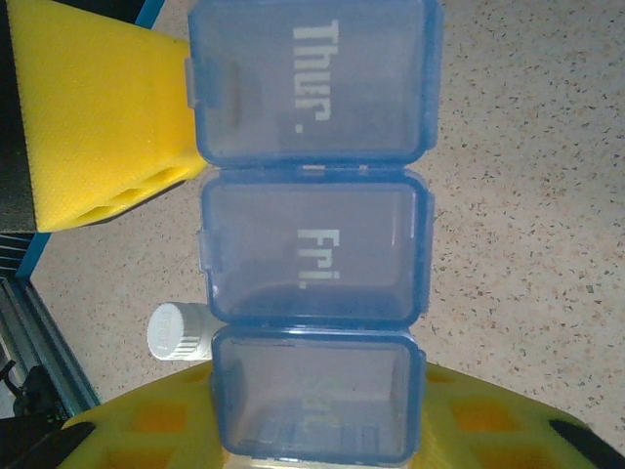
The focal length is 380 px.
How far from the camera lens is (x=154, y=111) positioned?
0.082 metres

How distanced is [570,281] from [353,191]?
21.8cm

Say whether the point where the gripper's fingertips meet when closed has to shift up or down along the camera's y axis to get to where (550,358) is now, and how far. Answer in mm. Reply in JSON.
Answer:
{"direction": "down", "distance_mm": 35}

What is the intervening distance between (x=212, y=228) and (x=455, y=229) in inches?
8.98

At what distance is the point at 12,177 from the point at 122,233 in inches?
16.41

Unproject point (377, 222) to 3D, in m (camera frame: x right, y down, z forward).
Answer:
(0.010, -0.003, 0.063)

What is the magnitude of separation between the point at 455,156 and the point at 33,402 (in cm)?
57.2

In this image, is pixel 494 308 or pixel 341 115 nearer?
pixel 341 115

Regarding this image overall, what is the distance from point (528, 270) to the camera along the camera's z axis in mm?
235

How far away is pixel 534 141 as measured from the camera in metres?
0.249

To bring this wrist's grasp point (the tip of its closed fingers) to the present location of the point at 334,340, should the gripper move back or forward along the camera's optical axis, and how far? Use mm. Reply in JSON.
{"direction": "back", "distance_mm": 25}

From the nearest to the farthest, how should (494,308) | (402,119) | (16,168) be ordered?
(402,119) → (16,168) → (494,308)

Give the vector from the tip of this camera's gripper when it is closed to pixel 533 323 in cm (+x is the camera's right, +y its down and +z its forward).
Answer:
(13.0, 1.7, 13.4)

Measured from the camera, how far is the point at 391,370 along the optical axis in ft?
0.224

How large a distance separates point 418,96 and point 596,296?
218mm

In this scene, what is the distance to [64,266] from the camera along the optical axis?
20.97 inches

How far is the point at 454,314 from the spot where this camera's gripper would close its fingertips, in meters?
0.184

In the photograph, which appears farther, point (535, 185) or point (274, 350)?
point (535, 185)

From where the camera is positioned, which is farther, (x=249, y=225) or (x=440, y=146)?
(x=440, y=146)

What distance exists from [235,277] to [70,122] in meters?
0.056

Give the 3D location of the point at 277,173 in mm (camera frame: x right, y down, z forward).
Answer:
(-6, -11, 64)

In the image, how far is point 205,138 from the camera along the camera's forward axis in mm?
65

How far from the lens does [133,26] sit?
0.081 meters

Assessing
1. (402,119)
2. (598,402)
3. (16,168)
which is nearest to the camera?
(402,119)

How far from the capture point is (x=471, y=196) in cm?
26.3

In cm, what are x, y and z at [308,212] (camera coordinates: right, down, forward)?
(-0.1, -0.4, 6.4)

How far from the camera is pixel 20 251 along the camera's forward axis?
62.1cm
